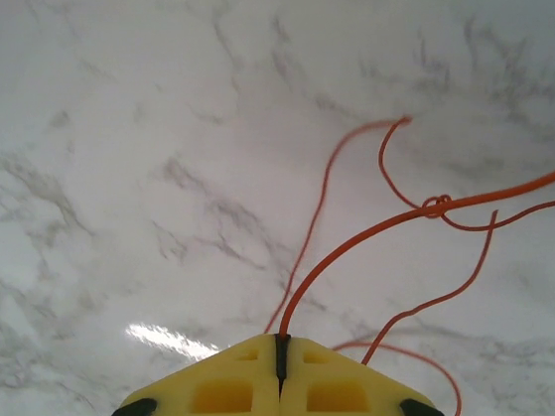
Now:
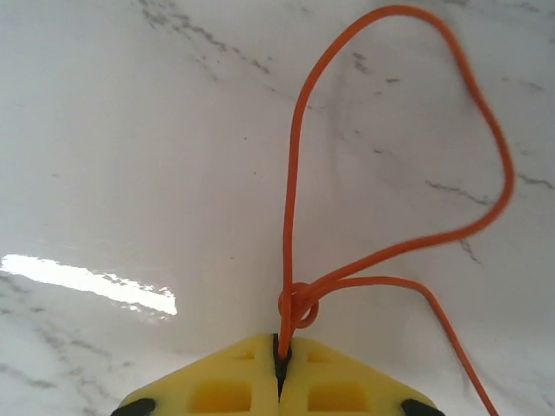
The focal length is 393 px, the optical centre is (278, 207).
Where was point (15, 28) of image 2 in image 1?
[269, 113]
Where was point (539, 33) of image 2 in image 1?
[482, 98]
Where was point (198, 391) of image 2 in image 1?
on the gripper
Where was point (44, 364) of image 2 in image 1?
[263, 257]
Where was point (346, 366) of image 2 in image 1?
on the gripper
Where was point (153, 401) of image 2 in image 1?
on the gripper
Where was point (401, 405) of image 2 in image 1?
on the gripper
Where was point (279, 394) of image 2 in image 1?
on the gripper
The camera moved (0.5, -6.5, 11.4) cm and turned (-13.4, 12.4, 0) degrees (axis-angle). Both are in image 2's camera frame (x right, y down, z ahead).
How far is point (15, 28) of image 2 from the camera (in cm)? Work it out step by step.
Match in image 1: (269, 113)
Lens distortion: small
Without the rotation = (269, 113) rotated by (13.4, -12.4, 0) degrees = (177, 3)
Parallax in x = 177 − 15 = 162 px
Pixels from centre = 177 − 278 = -101 px
Depth = (focal length × move right − pixels from centre × move ahead) / parallax = (393 × 0.5 − (-101) × 11.4) / 162 = (196.5 − (-1151.4)) / 162 = 1347.9 / 162 = 8.3 cm
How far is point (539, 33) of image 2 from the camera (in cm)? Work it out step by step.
Match in image 1: (482, 98)
Lens distortion: small
Without the rotation = (482, 98) rotated by (13.4, -12.4, 0) degrees = (397, 5)
Parallax in x = 397 − 539 = -142 px
Pixels from centre = 397 − 278 = 119 px
Depth = (focal length × move right − pixels from centre × move ahead) / parallax = (393 × 0.5 − 119 × 11.4) / (-142) = (196.5 − 1356.6) / (-142) = -1160.1 / (-142) = 8.2 cm
